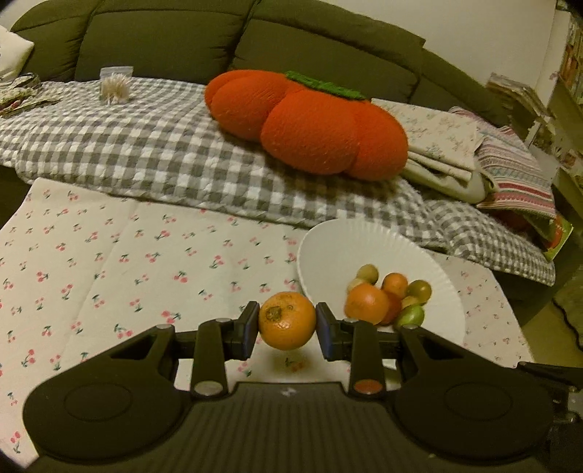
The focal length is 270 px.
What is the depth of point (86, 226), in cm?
25.8
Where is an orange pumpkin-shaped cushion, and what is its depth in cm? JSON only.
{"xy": [319, 132], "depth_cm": 31.9}
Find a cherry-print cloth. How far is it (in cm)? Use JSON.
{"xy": [96, 268], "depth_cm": 22.6}
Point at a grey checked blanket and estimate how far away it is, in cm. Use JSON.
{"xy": [159, 146], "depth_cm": 32.2}
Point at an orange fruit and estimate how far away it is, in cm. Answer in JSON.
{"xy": [286, 316], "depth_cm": 13.9}
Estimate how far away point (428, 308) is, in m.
0.294
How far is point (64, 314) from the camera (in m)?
0.178
